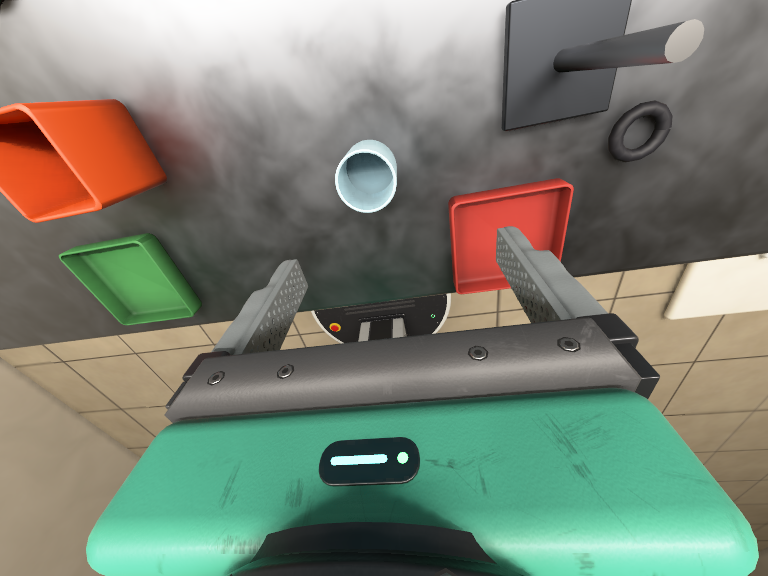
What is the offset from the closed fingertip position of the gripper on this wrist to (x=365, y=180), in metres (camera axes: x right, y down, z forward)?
(-0.026, -0.100, 0.146)

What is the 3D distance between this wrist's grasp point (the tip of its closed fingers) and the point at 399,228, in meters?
0.19

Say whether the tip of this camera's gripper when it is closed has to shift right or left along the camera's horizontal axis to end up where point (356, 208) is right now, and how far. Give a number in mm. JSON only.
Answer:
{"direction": "left", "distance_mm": 33}

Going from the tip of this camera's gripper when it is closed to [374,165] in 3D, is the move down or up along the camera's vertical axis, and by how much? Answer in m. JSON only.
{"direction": "up", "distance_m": 0.112}

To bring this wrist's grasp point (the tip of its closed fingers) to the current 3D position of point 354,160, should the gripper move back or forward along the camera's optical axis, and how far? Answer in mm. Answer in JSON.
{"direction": "forward", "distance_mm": 134}

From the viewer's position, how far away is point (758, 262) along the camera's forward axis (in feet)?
3.99

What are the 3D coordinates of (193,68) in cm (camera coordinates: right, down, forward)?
(-17.4, -20.0, 26.1)

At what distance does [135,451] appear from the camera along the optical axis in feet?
8.47

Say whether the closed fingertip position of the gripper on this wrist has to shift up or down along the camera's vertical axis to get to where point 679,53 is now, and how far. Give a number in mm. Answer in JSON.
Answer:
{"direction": "up", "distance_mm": 98}

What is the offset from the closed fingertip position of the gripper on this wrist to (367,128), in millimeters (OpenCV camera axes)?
(-23, -141, 119)

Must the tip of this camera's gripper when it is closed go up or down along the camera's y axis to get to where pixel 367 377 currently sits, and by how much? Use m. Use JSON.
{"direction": "down", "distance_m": 0.038}

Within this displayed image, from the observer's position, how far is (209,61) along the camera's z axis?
0.846ft

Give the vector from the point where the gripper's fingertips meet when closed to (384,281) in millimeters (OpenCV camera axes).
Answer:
(-6, 8, 223)

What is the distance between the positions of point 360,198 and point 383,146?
5.4 centimetres

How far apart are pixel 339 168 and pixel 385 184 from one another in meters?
0.07

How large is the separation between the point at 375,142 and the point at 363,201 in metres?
0.06

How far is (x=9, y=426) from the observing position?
1.88 m

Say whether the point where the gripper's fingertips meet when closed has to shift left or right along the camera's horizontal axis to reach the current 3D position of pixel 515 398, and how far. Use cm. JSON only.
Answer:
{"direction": "right", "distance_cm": 2.1}

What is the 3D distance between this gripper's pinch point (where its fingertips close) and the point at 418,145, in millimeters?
182

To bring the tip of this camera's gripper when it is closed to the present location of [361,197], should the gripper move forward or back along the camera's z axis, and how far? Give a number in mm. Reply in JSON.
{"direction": "forward", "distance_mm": 138}
